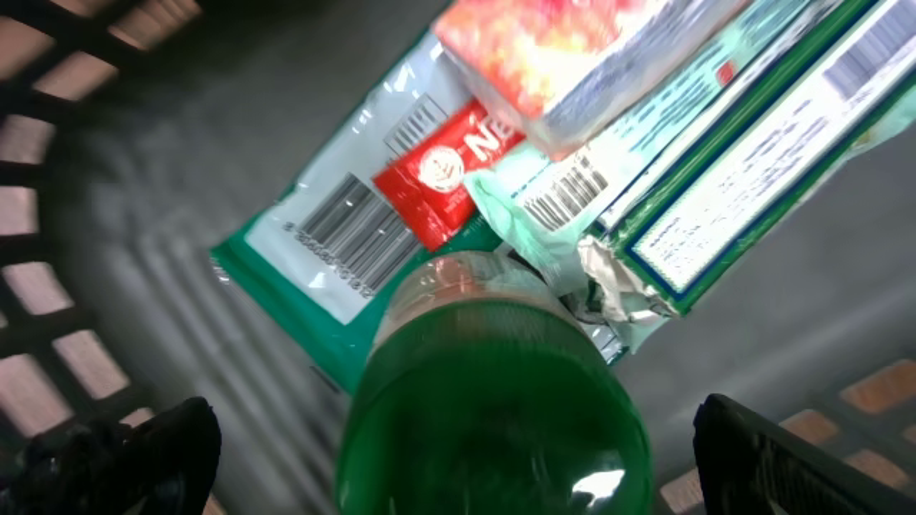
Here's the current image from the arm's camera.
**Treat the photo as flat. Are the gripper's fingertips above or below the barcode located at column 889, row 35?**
Below.

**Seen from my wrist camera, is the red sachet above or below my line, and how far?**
3.9 centimetres up.

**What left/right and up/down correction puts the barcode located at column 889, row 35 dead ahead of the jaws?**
10.1 centimetres right, then 7.2 centimetres up.

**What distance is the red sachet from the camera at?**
Around 15.4 centimetres.

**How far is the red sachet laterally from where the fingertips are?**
0.5 centimetres right.

